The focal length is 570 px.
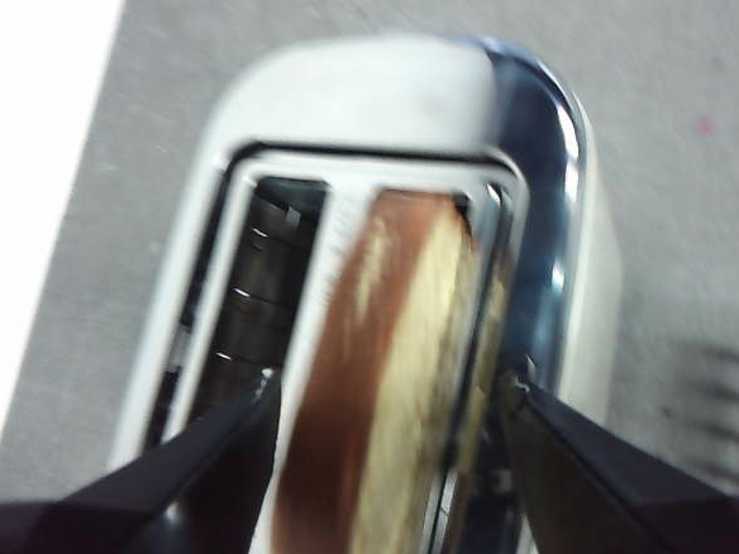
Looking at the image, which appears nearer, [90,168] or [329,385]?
[329,385]

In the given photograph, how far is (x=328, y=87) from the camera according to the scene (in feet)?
0.707

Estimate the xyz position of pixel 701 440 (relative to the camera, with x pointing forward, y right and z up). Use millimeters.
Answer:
(291, 171, -84)

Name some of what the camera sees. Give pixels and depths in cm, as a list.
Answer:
- cream-beige toaster (358, 96): 20.9 cm
- speckled tan bread slice (382, 388): 17.1 cm

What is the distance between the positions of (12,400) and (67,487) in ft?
0.370

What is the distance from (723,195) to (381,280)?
0.235m

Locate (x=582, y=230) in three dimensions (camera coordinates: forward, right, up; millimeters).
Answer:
(175, 66, 14)

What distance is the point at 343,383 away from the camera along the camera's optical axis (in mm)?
175

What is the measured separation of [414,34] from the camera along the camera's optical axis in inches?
16.64

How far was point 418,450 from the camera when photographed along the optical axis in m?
0.170

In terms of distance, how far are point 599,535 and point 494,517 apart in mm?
80

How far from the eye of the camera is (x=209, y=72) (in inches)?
20.02

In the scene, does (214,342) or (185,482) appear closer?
(185,482)

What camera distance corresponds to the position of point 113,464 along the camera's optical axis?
0.227 metres

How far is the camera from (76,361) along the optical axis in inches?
20.20

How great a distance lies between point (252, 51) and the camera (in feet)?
1.610

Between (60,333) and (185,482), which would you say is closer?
(185,482)

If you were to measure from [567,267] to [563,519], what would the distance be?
88 mm
